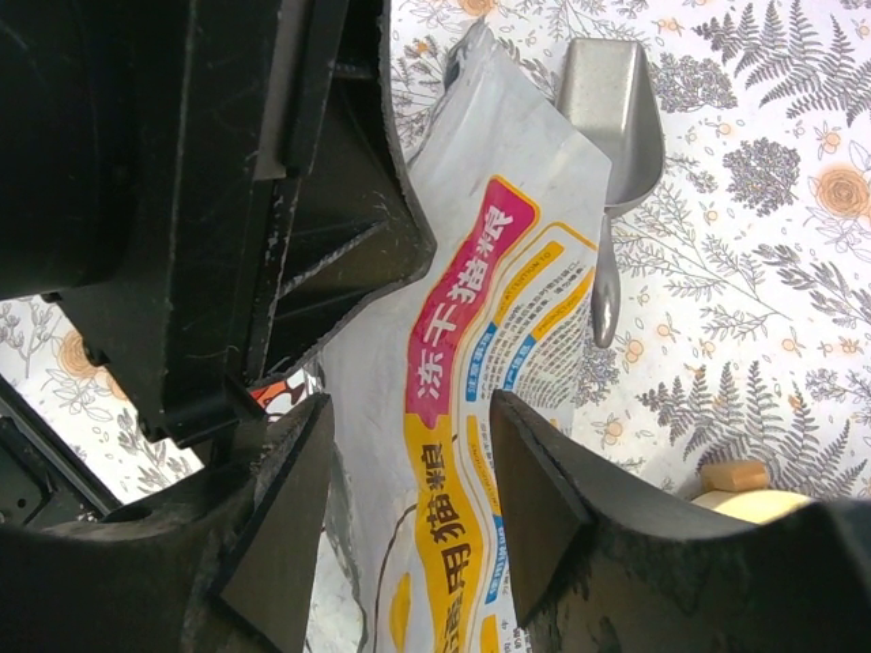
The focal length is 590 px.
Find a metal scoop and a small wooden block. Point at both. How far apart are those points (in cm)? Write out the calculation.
Metal scoop: at (606, 102), depth ≈ 45.4 cm
Small wooden block: at (738, 475), depth ≈ 35.6 cm
Offset in the image plane ≈ 27.0 cm
Depth offset = 45.4 - 35.6 = 9.8 cm
Straight-line distance = sqrt(offset in the image plane^2 + depth offset^2) = sqrt(27.0^2 + 9.8^2) = 28.7 cm
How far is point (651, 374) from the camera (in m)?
0.41
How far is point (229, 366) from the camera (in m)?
0.10
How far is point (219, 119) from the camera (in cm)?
6.5
